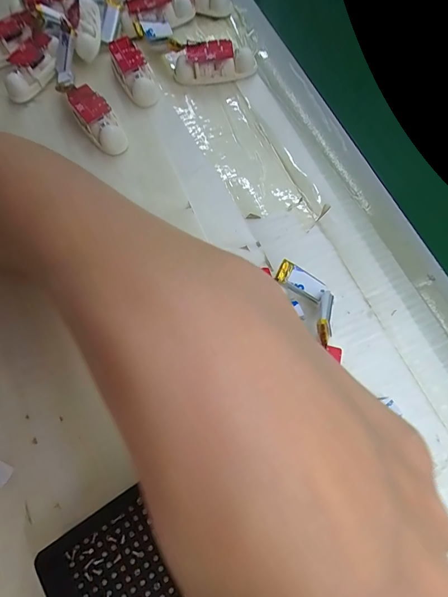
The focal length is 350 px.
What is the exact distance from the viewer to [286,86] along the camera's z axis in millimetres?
273

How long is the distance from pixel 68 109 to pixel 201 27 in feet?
0.445

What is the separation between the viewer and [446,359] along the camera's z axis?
201 millimetres

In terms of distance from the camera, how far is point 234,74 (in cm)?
27.3

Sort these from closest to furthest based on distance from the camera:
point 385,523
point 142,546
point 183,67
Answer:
point 385,523 < point 142,546 < point 183,67

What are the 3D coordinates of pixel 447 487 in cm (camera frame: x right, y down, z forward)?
(11.4, 9.7, 18.0)

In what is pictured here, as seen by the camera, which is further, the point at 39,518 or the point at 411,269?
the point at 411,269

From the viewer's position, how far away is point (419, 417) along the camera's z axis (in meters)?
0.192

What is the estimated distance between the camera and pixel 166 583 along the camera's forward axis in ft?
0.511

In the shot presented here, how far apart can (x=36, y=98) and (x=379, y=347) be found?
30.8 centimetres

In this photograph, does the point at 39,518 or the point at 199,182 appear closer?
the point at 39,518

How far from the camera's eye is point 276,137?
25.9cm

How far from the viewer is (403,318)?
0.688 ft

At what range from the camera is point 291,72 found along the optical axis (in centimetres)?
27.8

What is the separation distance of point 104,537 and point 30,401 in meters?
0.083

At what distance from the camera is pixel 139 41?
264mm

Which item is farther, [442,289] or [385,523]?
[442,289]

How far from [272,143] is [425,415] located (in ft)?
0.664

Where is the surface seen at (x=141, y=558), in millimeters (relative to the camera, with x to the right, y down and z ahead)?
(-37, 117, 159)

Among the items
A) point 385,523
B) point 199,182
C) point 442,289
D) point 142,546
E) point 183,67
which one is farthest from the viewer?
point 183,67

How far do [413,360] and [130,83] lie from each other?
26.9 cm

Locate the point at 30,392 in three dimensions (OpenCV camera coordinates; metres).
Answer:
(-0.110, 0.053, 0.200)

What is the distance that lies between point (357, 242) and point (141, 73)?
0.654 feet
